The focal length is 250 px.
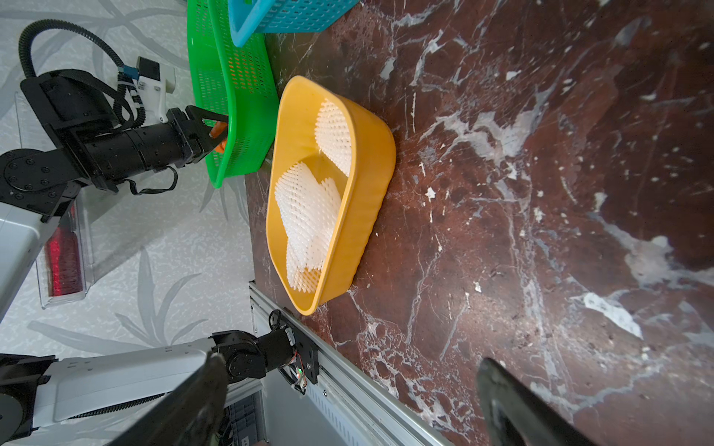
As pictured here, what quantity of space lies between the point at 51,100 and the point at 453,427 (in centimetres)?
55.6

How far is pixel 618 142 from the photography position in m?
0.131

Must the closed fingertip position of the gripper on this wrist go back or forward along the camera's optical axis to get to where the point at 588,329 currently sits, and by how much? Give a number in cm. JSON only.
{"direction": "forward", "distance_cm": 5.4}

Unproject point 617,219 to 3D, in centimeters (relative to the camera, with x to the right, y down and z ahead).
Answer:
(14.5, -0.2, 13.5)

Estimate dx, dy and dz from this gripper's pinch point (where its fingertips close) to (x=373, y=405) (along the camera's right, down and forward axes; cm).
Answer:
(3.2, 16.9, 23.2)

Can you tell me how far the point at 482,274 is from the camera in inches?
7.74

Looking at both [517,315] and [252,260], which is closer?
[517,315]

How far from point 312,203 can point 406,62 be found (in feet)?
0.522

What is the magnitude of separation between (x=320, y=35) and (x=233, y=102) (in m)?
0.152

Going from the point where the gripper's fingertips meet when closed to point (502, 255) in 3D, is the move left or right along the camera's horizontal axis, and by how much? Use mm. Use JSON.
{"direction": "right", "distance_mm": 112}

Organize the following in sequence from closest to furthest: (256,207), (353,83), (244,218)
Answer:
1. (353,83)
2. (256,207)
3. (244,218)

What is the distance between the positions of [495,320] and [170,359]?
17.83 inches

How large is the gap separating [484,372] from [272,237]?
0.340m

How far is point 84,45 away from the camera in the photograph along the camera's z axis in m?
0.541

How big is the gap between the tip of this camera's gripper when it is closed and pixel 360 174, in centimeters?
14.9

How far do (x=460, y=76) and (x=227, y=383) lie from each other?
231mm

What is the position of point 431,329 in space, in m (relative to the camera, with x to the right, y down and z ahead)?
(0.079, 0.095, 0.241)

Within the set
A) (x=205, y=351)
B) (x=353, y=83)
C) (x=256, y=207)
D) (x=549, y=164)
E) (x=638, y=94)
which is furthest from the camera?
(x=256, y=207)

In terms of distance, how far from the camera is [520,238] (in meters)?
0.173

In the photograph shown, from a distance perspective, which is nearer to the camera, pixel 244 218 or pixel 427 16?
pixel 427 16

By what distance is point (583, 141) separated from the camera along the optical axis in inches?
5.59

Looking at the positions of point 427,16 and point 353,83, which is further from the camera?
point 353,83

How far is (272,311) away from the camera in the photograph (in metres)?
0.617

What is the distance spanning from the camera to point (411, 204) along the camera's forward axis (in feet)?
0.801

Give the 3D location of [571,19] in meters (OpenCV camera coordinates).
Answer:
(0.125, -0.107, 0.141)

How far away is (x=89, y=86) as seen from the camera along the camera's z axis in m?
0.320

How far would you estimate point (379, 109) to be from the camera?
0.865ft
